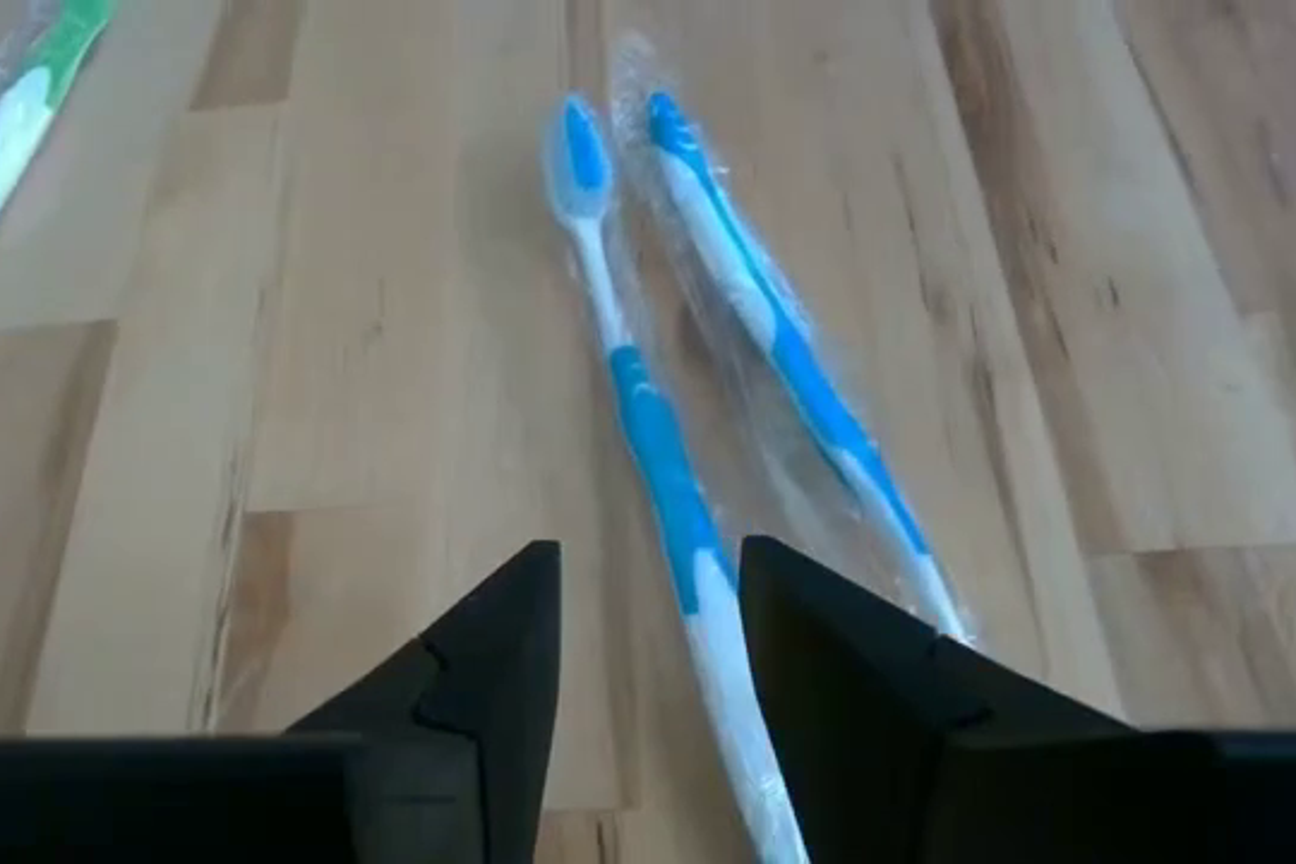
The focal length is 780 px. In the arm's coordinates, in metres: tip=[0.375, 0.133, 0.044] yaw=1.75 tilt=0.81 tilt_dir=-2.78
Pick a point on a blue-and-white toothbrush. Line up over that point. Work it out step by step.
Blue-and-white toothbrush: at (577, 164)
Going straight down, the gripper lands at: (689, 625)
Error right in the image ≈ -0.021 m
Error up in the image ≈ 0.113 m
Image right, in the arm's axes = (cos(yaw), sin(yaw)) = (cos(1.75), sin(1.75)) = (-0.178, 0.984)
Image up, in the arm's axes = (-sin(yaw), cos(yaw)) = (-0.984, -0.178)
Move = error right × image right + error up × image up = -0.021 × (-0.178, 0.984) + 0.113 × (-0.984, -0.178) = (-0.107, -0.041) m
New position = tip + move = (0.375, 0.133) + (-0.107, -0.041) = (0.268, 0.092) m
Length of the move = √((-0.107)² + (-0.041)²) = 0.115 m
Lined up already (within 0.02 m)? 0.115 ≥ 0.02, so no
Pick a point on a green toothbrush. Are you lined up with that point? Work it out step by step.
Green toothbrush: at (22, 116)
Going straight down, the gripper lands at: (689, 625)
Error right in the image ≈ -0.185 m
Error up in the image ≈ 0.150 m
Image right, in the arm's axes = (cos(yaw), sin(yaw)) = (cos(1.75), sin(1.75)) = (-0.178, 0.984)
Image up, in the arm's axes = (-sin(yaw), cos(yaw)) = (-0.984, -0.178)
Move = error right × image right + error up × image up = -0.185 × (-0.178, 0.984) + 0.150 × (-0.984, -0.178) = (-0.115, -0.209) m
New position = tip + move = (0.375, 0.133) + (-0.115, -0.209) = (0.260, -0.076) m
Length of the move = √((-0.115)² + (-0.209)²) = 0.239 m
Lined up (within 0.02 m)? 0.239 ≥ 0.02, so no
